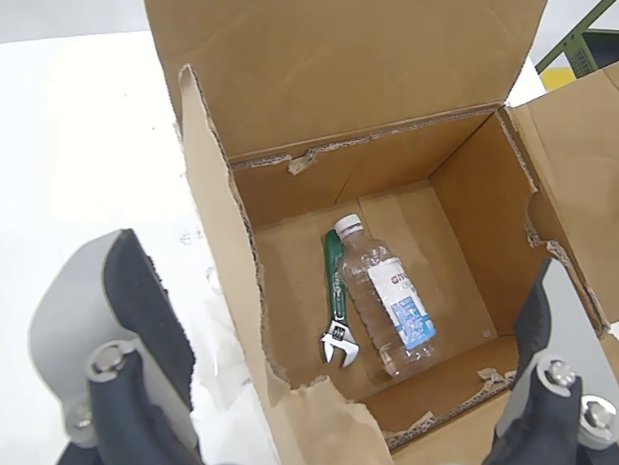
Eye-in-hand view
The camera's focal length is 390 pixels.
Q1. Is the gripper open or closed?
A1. The gripper is open, with its fingers spread wide apart.

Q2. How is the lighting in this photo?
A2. Bright, with a washed-out white surface.

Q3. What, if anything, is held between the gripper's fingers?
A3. Nothing.

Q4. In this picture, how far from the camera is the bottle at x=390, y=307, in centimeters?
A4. 39.7 cm.

